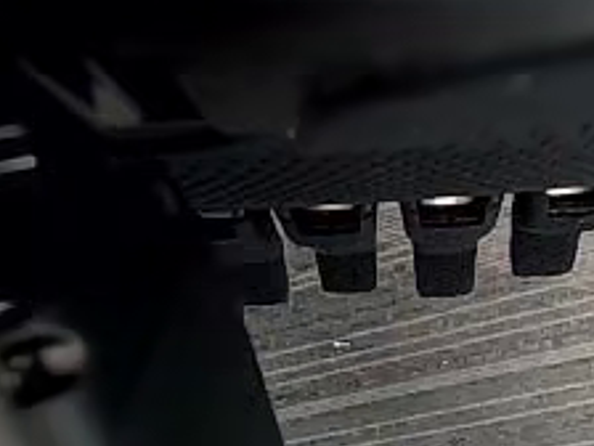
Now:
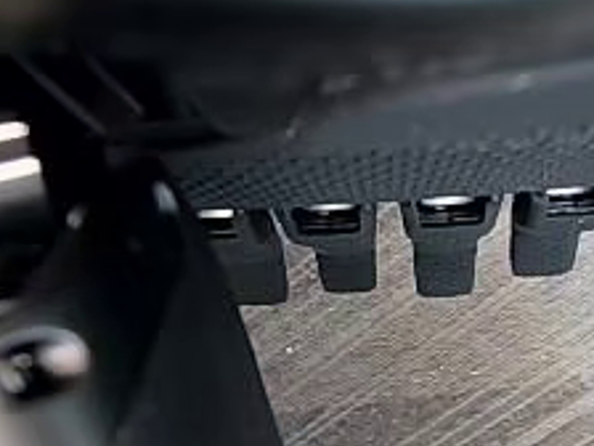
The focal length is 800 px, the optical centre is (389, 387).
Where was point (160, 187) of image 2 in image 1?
on the gripper
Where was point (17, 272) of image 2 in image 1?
on the gripper
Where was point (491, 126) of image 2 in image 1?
on the gripper
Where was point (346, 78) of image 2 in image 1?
on the gripper
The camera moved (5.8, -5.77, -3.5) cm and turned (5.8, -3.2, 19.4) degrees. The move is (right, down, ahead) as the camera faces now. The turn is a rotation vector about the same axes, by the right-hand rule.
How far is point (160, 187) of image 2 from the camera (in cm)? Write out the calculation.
In image 1: it moves with the camera, so can't triangulate
Depth ≈ 6.4 cm
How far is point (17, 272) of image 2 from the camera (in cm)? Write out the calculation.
In image 1: it moves with the camera, so can't triangulate
Depth ≈ 5.1 cm
